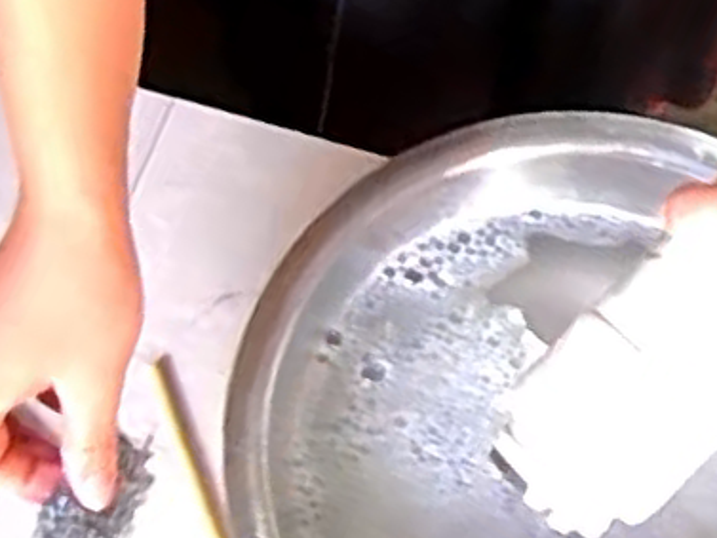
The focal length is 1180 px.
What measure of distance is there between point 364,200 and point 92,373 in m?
0.180

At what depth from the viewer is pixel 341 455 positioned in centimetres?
56.9

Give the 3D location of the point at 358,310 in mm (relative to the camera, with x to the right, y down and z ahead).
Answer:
(0, 21, 598)

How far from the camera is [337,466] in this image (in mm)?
567

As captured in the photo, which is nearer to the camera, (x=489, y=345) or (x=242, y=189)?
(x=489, y=345)

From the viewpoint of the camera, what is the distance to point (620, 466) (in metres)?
0.469

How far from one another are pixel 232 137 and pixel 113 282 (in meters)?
0.247

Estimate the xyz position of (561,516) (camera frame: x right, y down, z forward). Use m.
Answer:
(0.081, 0.099, 0.469)

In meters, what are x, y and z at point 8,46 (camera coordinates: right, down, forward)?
(-0.121, -0.077, 0.407)

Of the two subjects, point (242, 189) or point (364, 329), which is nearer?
point (364, 329)

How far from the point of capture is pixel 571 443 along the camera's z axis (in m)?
0.470

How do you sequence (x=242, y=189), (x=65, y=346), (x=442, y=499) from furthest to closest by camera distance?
(x=242, y=189) > (x=442, y=499) > (x=65, y=346)

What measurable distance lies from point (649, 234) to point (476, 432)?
0.467ft

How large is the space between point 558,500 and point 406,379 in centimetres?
13.4

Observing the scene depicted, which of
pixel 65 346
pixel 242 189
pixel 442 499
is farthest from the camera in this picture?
pixel 242 189

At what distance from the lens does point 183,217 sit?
0.657 m

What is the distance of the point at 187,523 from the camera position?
2.088 feet

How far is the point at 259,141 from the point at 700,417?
318 millimetres

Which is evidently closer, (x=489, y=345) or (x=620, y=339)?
(x=620, y=339)

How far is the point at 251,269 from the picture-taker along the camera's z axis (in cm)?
68.0

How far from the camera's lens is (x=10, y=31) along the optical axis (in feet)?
1.327

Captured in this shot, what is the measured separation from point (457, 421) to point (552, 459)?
10.9 centimetres

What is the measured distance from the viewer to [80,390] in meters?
0.443
